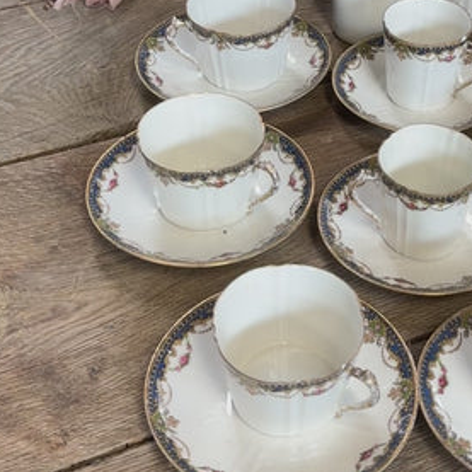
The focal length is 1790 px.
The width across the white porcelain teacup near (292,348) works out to 7.8 cm.
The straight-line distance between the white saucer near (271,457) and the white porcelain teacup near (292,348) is 6.6 cm.
